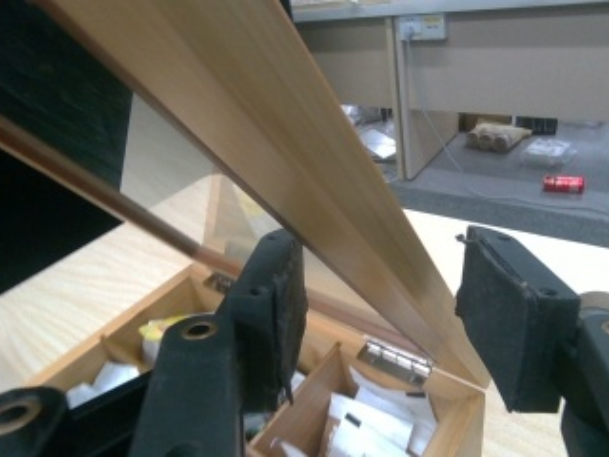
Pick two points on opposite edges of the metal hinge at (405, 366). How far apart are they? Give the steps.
Real size ≈ 3.9 cm
Edge pixels: (362, 348), (429, 376)
Size in pixels = sqrt((429 - 362)^2 + (376 - 348)^2) = 73 px
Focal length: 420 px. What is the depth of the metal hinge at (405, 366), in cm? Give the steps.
Distance from the camera = focal length * real size / size in pixels = 420 * 3.9 / 73 = 22.4 cm
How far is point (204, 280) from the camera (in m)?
0.297
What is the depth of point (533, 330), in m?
0.070
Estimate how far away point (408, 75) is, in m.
1.584
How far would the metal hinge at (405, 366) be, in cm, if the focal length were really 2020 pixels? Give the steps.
Distance from the camera = focal length * real size / size in pixels = 2020 * 3.9 / 73 = 107.9 cm
